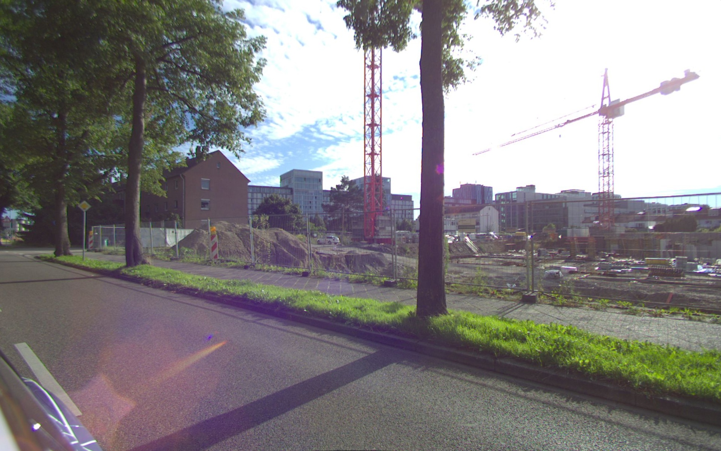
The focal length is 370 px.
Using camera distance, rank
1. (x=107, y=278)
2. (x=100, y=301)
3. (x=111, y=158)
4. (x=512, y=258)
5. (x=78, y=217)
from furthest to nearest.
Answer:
(x=512, y=258), (x=78, y=217), (x=111, y=158), (x=107, y=278), (x=100, y=301)

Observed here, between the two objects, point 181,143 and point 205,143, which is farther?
point 181,143

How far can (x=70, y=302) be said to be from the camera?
8219 millimetres

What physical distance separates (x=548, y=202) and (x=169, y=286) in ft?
31.7

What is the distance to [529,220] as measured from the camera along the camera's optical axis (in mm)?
7660

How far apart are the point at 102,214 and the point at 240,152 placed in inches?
1727

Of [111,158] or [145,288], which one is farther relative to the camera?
[111,158]

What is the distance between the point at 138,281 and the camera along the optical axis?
1175 cm

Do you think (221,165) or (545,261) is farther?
(221,165)

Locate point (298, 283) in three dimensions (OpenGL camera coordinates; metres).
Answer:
(-1.61, -1.63, -10.64)

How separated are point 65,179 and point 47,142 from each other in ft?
15.7

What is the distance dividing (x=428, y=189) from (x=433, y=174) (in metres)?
0.21

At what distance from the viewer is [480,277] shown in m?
30.3

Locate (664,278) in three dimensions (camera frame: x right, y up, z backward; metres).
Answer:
(22.96, -3.92, -27.82)

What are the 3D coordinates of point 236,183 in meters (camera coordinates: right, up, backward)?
(-17.29, 5.69, -54.62)

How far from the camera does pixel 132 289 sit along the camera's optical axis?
33.5ft

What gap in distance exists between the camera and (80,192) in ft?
74.5

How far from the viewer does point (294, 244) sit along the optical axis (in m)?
33.2

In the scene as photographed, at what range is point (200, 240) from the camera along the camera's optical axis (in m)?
29.8

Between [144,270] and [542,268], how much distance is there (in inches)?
501

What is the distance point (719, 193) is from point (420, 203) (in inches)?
183

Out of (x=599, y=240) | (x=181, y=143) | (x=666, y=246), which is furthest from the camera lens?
(x=599, y=240)

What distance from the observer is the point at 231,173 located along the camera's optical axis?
54.1 m
